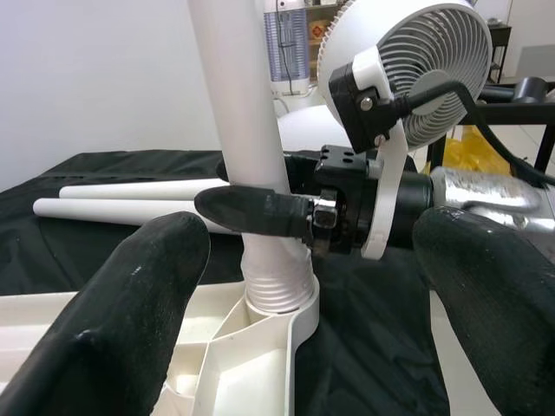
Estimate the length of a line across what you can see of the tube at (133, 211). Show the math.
True size ≈ 3.0 cm
Edges: (132, 225), (134, 200)
Size in the image = √((134 - 132)² + (225 - 200)²) = 25 px
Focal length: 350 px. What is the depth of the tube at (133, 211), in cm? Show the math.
Depth = focal length × true size / size in the image = 350 × 3.0 / 25 = 42.0 cm
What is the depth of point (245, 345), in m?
0.237
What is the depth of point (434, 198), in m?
0.208
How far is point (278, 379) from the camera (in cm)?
22.3
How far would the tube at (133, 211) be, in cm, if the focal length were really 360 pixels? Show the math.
Depth = focal length × true size / size in the image = 360 × 3.0 / 25 = 43.2 cm
